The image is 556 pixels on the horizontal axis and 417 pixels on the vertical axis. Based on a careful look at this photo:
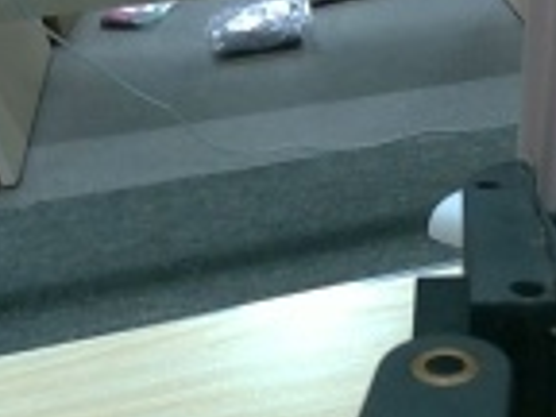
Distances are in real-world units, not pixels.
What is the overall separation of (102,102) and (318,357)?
1644mm

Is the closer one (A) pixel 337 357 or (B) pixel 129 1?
(A) pixel 337 357

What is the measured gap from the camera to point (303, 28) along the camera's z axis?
2.103 m

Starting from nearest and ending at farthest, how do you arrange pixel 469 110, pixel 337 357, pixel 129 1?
pixel 337 357
pixel 129 1
pixel 469 110

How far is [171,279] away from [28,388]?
104.1 cm

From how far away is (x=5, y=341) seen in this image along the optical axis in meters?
1.405

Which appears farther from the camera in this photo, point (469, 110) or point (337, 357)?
point (469, 110)

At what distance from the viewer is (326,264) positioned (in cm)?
141.9

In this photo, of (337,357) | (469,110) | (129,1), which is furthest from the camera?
(469,110)

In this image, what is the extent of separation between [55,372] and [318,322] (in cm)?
12.1

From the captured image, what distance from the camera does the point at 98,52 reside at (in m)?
2.169

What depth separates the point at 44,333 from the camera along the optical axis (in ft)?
4.611

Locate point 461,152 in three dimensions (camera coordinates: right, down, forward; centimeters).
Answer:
(35.9, -10.9, 161.0)

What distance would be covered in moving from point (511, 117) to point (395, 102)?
0.257 metres

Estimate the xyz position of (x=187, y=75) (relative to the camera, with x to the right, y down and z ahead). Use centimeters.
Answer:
(-19.6, -30.9, 201.7)

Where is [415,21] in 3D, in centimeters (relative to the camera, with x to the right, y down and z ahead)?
(35.0, -47.8, 210.4)

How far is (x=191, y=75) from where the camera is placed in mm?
2015

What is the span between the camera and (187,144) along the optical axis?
1783 mm

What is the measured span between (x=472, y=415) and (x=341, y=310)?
36.0 cm

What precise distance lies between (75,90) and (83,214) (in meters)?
0.485

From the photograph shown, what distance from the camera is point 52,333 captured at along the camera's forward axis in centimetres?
140.2

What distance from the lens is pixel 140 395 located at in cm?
40.2
